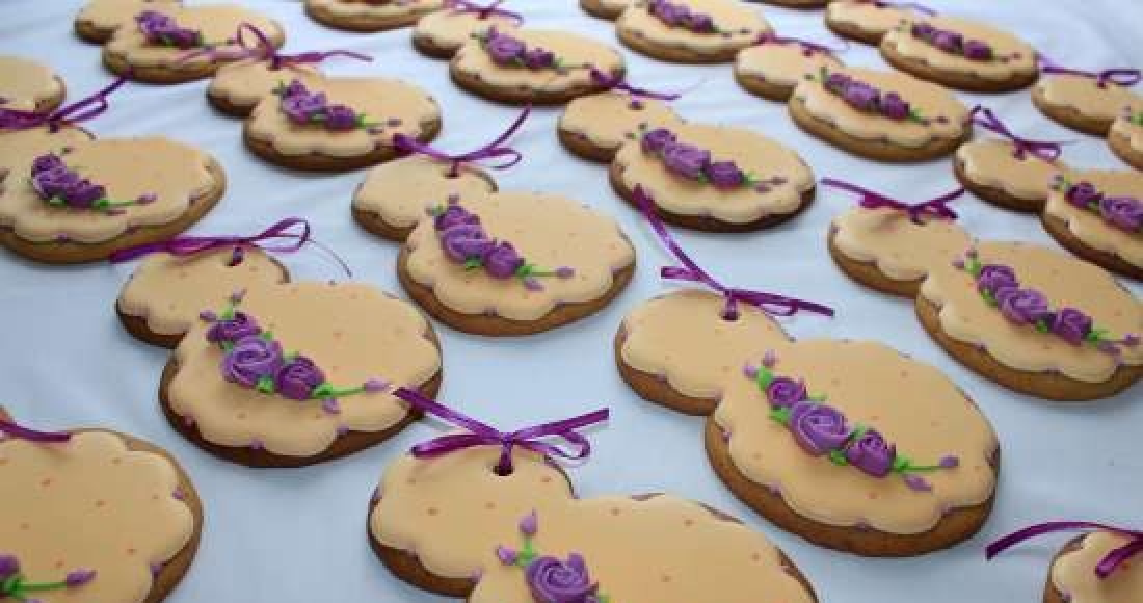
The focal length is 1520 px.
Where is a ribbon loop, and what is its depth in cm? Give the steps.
Position in the image: (503, 439)
Opposite edges: (393, 394), (591, 446)
Size in pixels = sqrt((591 - 393)^2 + (446 - 394)^2) = 205 px
Real size ≈ 4.3 cm
Depth = focal length * real size / size in pixels = 1520 * 4.3 / 205 = 31.9 cm
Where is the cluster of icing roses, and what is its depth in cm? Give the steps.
Position in the image: (834, 429)
Opposite edges: (745, 371), (929, 487)
Size in pixels = sqrt((929 - 745)^2 + (487 - 371)^2) = 218 px
Real size ≈ 4.6 cm
Depth = focal length * real size / size in pixels = 1520 * 4.6 / 218 = 32.1 cm
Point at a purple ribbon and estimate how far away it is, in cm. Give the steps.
Position in the image: (208, 244)
Opposite edges: (111, 254), (339, 256)
Size in pixels = sqrt((339 - 111)^2 + (256 - 254)^2) = 228 px
Real size ≈ 5.7 cm
Depth = focal length * real size / size in pixels = 1520 * 5.7 / 228 = 38.0 cm
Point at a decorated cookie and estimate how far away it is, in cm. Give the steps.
Position in the image: (298, 373)
Opposite edges: (161, 398), (437, 346)
Size in pixels = sqrt((437 - 161)^2 + (398 - 346)^2) = 281 px
Real size ≈ 6.0 cm
Depth = focal length * real size / size in pixels = 1520 * 6.0 / 281 = 32.5 cm
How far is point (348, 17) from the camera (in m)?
0.498
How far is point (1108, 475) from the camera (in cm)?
33.4
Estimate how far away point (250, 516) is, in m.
0.307
